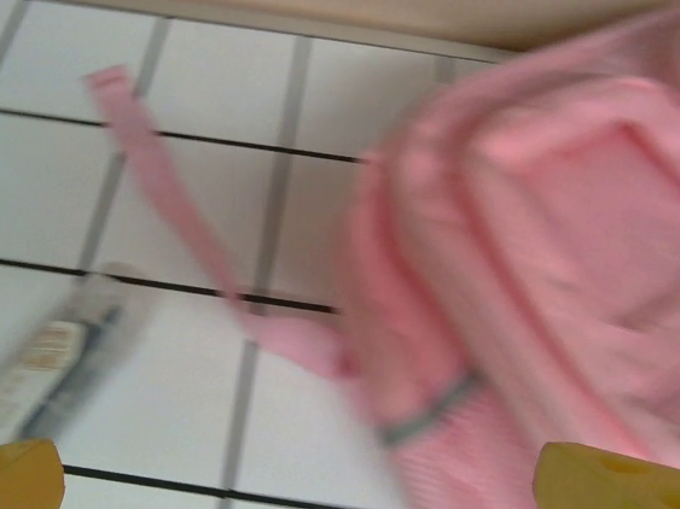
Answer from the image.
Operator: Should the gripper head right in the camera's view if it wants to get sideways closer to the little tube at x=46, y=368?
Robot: no
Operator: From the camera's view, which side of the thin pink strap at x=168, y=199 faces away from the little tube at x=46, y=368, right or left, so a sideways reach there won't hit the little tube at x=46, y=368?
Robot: right
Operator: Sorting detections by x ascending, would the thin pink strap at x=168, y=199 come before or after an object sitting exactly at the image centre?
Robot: before
